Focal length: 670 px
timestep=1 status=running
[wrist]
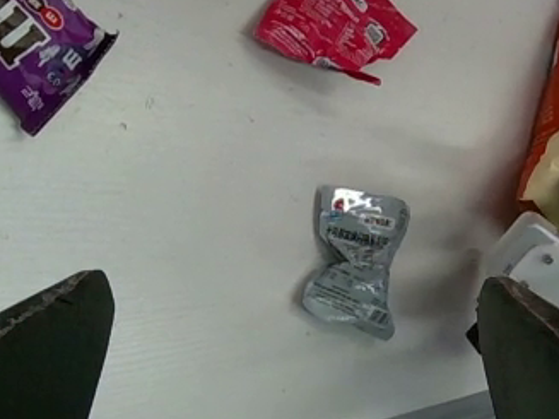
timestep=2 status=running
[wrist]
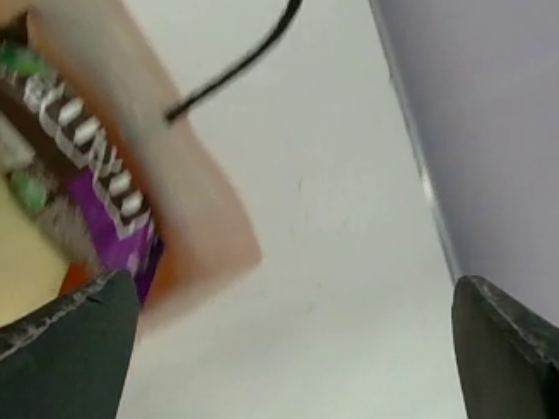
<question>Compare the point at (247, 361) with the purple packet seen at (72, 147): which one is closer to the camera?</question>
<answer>purple packet seen at (72, 147)</answer>
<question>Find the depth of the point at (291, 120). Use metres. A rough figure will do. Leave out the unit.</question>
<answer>0.63</answer>
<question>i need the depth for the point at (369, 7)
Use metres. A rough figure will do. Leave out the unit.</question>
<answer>0.73</answer>
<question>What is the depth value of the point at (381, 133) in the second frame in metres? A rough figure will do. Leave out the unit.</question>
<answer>0.70</answer>
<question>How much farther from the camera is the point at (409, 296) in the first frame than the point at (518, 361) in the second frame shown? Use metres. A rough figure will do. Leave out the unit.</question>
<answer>0.39</answer>
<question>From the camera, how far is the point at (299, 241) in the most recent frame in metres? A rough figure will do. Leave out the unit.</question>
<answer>0.60</answer>
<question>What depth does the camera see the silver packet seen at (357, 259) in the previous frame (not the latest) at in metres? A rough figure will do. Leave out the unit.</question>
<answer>0.43</answer>
